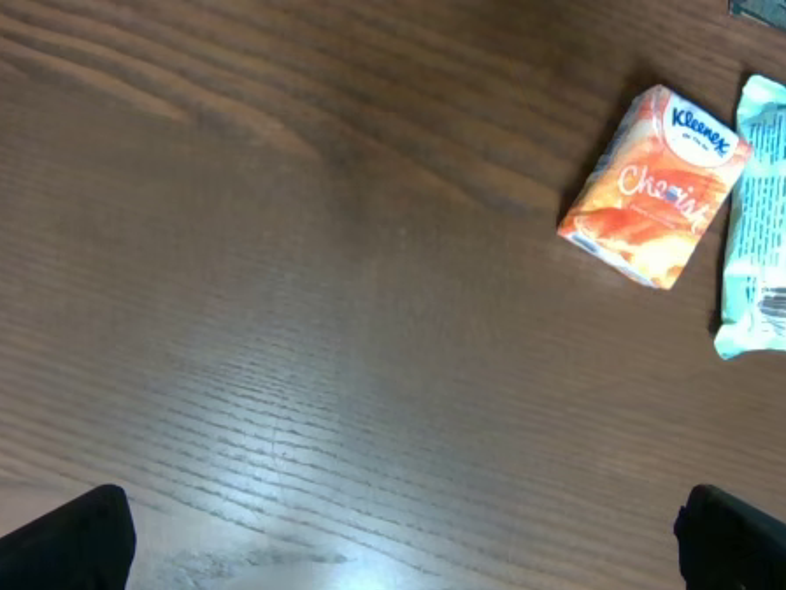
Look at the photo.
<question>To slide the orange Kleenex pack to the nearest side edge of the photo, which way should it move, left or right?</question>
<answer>Right.</answer>
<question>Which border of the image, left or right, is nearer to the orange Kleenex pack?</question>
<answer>Right.</answer>
